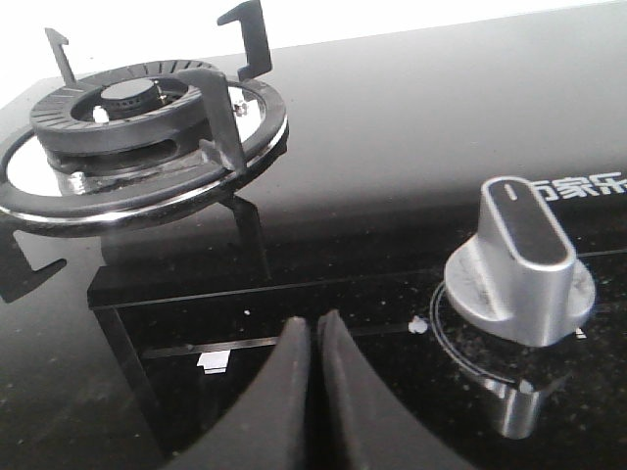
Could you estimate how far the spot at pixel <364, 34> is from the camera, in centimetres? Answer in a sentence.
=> The depth is 56.9 cm.
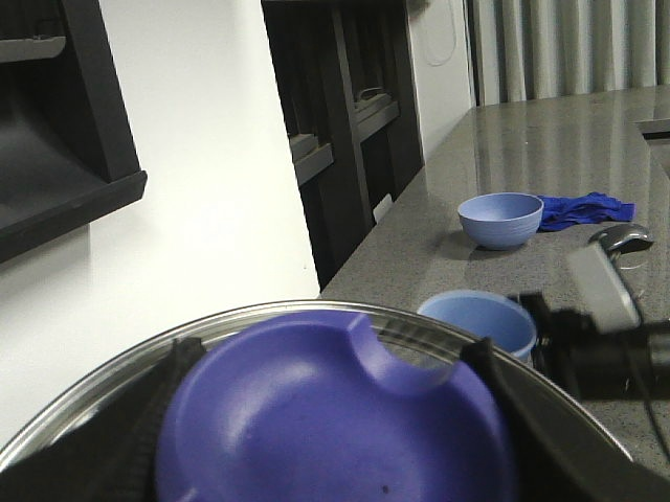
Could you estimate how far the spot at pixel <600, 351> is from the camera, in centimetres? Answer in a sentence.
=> The depth is 35.2 cm.
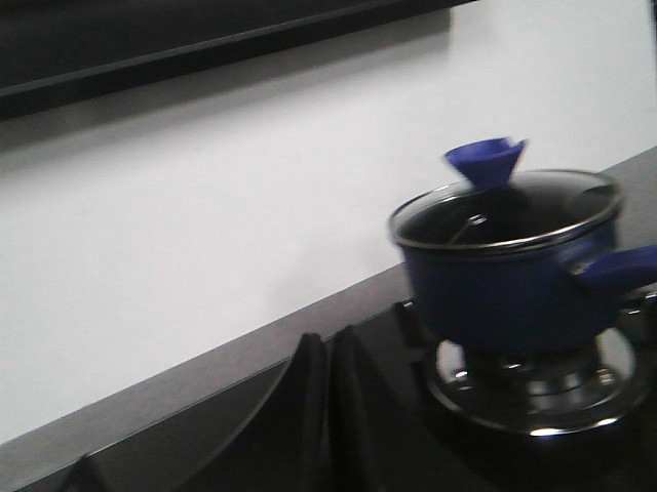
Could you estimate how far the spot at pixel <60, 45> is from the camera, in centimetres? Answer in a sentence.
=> The depth is 42.1 cm.
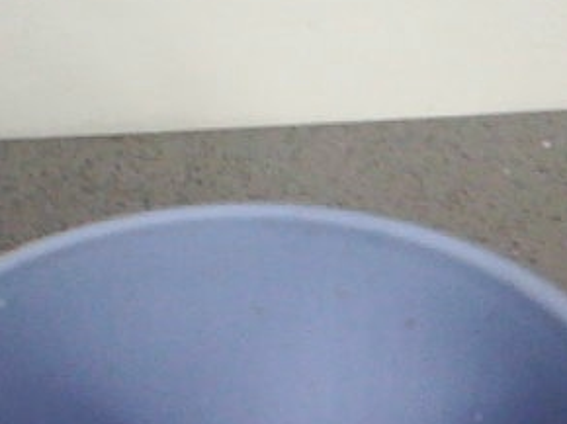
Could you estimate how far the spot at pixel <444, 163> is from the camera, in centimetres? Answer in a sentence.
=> The depth is 37.2 cm.
